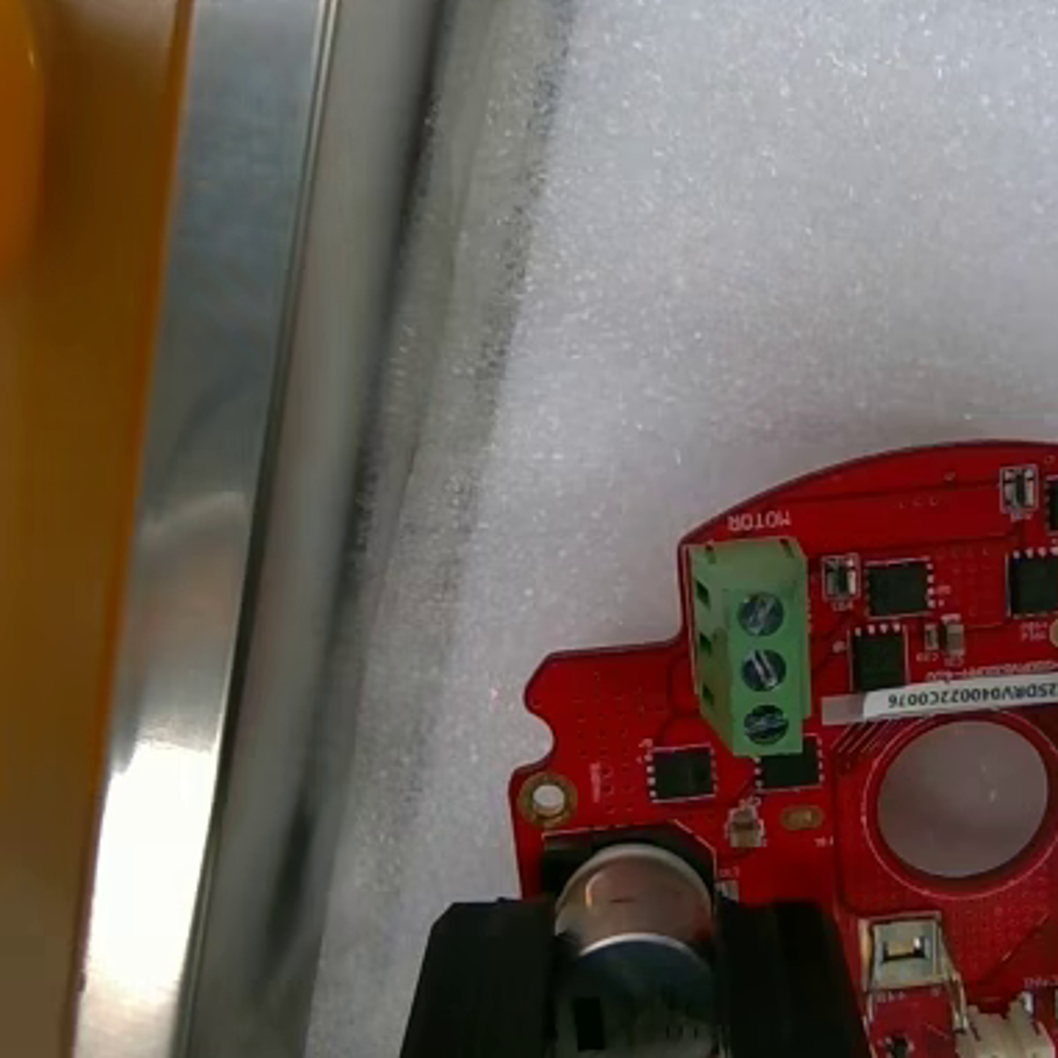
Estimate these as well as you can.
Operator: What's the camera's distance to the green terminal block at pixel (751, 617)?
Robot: roughly 10.4 cm
